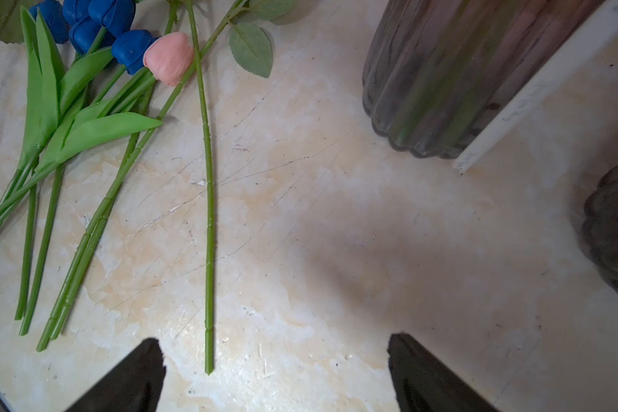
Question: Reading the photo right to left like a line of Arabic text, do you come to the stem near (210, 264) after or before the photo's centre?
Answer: After

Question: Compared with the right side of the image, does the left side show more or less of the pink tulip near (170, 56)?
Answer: More

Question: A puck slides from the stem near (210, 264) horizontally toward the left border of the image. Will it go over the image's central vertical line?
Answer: No

